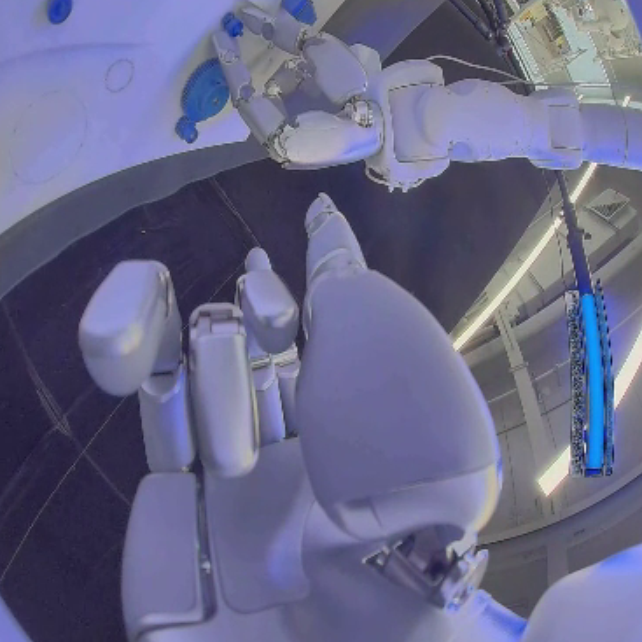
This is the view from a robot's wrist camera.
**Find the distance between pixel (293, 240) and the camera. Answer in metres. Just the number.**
0.83

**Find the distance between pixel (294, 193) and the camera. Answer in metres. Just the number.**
0.75

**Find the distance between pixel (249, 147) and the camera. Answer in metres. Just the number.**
0.39

